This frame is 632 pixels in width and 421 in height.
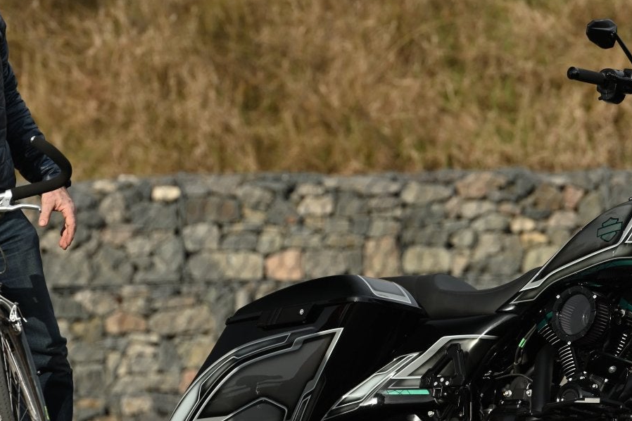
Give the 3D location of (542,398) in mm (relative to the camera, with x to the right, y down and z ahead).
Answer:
(691, 573, 13624)

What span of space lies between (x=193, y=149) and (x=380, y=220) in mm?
4646

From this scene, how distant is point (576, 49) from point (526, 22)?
771 millimetres

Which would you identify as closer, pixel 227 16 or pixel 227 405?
pixel 227 405

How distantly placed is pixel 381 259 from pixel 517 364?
48.3ft

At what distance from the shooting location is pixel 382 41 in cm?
3608

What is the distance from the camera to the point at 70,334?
28406mm

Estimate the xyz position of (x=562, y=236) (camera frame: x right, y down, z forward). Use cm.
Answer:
(161, 17, 2912)

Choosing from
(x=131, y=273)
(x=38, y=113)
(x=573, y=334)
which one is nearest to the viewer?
(x=573, y=334)

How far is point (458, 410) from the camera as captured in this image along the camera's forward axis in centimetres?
1412

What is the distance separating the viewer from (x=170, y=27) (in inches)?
1446

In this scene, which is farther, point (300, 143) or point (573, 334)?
point (300, 143)

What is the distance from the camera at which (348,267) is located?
28.7 m

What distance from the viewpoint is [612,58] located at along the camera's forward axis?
37.4 m

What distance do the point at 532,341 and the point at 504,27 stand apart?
23.1 meters

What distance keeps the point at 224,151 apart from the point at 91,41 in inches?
138

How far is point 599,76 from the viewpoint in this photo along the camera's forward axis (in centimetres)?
1418

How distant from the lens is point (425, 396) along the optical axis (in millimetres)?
14200

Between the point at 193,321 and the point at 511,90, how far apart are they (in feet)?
24.7

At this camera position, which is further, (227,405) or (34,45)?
(34,45)

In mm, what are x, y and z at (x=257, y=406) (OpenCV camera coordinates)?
(-196, 653, 14852)

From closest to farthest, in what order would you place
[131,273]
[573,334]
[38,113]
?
[573,334] → [131,273] → [38,113]

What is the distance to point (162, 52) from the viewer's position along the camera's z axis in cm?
3570
